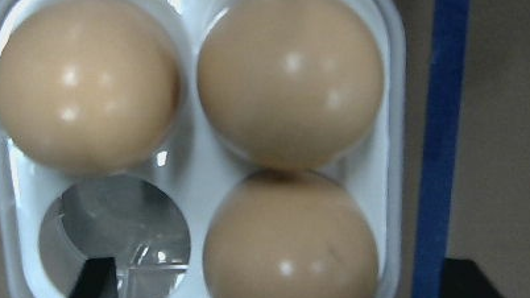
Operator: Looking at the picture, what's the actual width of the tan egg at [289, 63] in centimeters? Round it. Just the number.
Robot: 4
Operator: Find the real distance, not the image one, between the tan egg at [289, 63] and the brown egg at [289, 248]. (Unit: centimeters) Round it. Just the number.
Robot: 4
